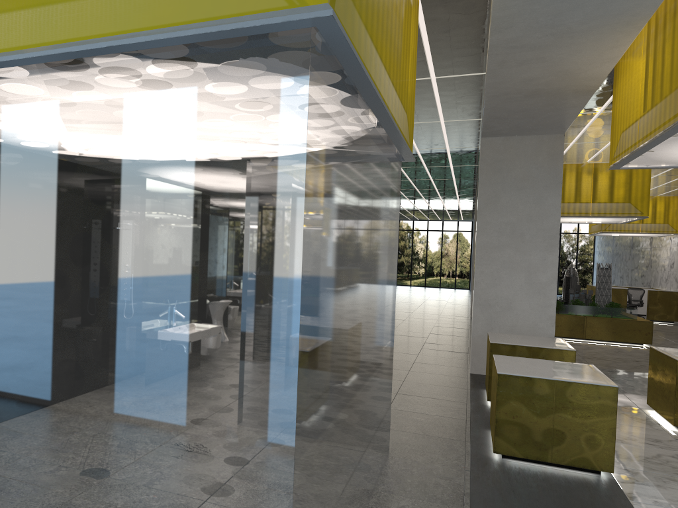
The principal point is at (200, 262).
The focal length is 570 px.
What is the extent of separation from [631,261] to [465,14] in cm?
3485

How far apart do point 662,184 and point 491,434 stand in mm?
21580

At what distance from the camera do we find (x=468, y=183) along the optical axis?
2455 cm

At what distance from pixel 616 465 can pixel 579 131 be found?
9.95m

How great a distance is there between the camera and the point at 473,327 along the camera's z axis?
42.2 feet

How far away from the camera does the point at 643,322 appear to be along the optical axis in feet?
59.6

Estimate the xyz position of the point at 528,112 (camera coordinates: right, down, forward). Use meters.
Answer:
(6.08, -2.78, 10.49)

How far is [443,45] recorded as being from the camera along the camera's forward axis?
28.8 ft

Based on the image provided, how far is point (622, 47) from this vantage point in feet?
23.5

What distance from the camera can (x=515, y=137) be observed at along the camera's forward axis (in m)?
12.5

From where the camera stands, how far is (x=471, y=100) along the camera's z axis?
11.7 meters

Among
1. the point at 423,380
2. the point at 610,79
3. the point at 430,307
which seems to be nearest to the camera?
the point at 610,79

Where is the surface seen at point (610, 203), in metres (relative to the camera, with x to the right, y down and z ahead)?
(13.21, -1.91, 18.23)

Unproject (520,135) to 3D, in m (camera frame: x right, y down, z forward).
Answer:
(6.99, -2.79, 12.38)

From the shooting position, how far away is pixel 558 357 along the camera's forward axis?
31.3ft

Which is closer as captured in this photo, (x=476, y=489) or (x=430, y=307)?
(x=476, y=489)

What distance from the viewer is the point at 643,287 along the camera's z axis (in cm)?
2929

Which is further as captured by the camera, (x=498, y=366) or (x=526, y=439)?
(x=498, y=366)

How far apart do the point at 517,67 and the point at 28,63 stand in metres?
7.18

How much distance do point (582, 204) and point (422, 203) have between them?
1585cm

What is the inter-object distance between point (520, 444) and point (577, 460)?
0.62m

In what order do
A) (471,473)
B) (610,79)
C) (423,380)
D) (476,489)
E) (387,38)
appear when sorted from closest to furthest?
1. (387,38)
2. (476,489)
3. (471,473)
4. (610,79)
5. (423,380)

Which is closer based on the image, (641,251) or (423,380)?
(423,380)
